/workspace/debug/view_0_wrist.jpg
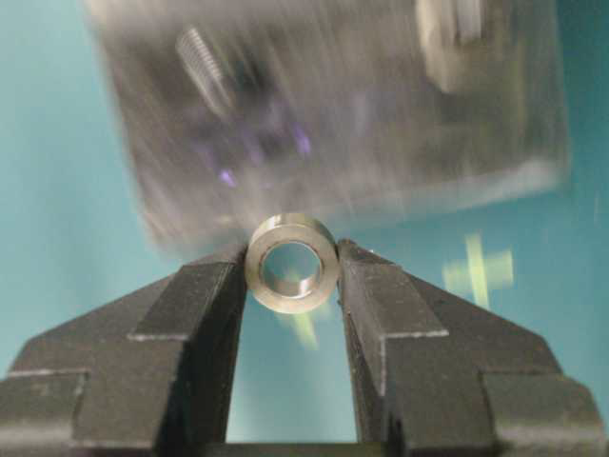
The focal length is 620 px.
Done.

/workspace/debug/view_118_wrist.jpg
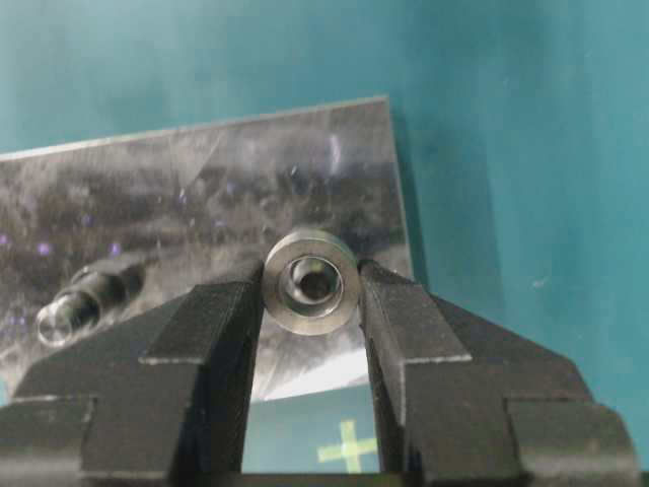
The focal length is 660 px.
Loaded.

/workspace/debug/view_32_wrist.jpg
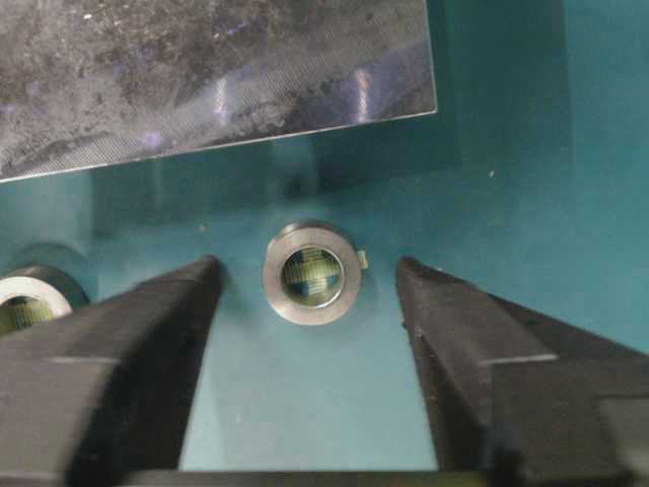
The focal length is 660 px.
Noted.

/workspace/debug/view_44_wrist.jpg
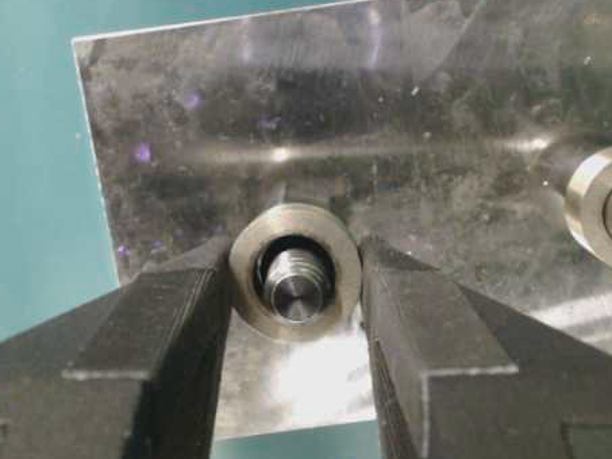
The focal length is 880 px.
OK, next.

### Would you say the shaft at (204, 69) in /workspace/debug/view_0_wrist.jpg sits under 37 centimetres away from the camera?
Yes

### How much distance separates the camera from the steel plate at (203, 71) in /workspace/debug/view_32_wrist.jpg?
Roughly 13.5 centimetres.

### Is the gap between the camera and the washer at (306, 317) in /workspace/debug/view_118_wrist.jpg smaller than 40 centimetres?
Yes

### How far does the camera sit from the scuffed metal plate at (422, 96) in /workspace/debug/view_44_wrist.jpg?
Maybe 19.9 centimetres.

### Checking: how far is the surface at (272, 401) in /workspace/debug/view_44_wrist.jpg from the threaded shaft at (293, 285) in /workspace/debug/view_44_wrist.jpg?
Close to 6.4 centimetres.

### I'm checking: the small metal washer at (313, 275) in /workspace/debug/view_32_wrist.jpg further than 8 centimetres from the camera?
Yes

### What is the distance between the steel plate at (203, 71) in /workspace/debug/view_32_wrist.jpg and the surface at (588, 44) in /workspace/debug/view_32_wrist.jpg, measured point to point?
Close to 9.4 centimetres.

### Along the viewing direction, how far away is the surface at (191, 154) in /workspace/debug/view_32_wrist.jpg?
16.2 centimetres or so.

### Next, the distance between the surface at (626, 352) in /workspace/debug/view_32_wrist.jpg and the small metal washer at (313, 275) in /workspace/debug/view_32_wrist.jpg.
Straight line: 9.3 centimetres.

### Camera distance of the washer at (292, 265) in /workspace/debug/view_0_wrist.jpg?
Looks like 24.8 centimetres.

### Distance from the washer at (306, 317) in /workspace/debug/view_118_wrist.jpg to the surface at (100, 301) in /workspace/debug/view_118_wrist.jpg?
Estimated: 6.7 centimetres.

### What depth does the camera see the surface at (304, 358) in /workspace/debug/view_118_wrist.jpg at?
Somewhere near 23.6 centimetres.

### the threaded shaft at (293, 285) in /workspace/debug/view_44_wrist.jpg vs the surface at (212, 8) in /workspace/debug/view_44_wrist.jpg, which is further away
The surface at (212, 8) in /workspace/debug/view_44_wrist.jpg, I'd say.

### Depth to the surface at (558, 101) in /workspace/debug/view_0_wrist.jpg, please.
The depth is 21.0 centimetres.

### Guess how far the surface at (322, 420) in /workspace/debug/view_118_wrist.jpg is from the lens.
That's 26.6 centimetres.

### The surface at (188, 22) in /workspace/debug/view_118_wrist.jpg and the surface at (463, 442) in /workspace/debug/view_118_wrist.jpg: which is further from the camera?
The surface at (188, 22) in /workspace/debug/view_118_wrist.jpg, it's more distant.

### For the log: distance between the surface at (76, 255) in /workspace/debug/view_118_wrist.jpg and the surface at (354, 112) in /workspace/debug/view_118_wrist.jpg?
roughly 10.8 centimetres

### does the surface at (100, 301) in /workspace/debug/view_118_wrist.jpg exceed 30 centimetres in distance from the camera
No

